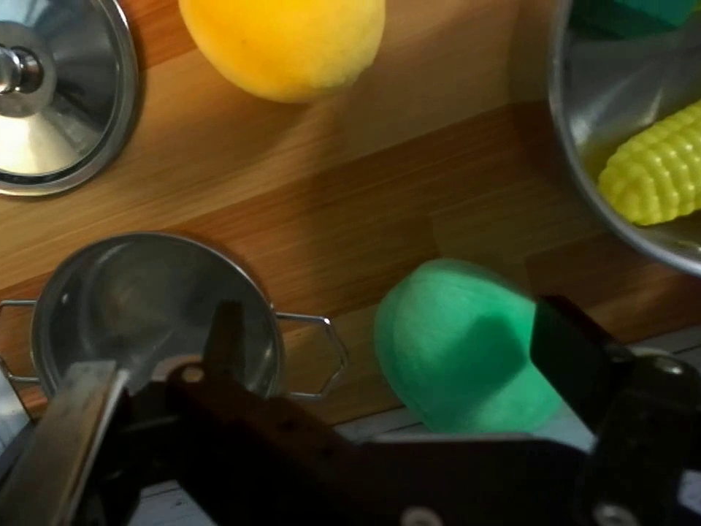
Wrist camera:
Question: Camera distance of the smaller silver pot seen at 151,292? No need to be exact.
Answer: 26 cm

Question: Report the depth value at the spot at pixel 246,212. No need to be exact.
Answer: 25 cm

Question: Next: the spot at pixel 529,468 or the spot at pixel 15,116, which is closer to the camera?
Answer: the spot at pixel 529,468

